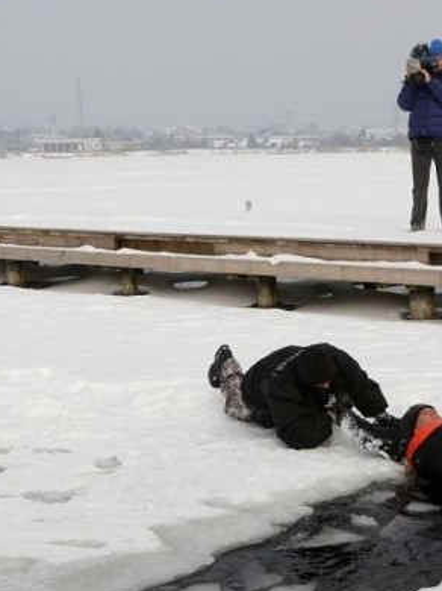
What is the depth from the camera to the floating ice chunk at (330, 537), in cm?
509.2
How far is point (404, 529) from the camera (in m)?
5.209
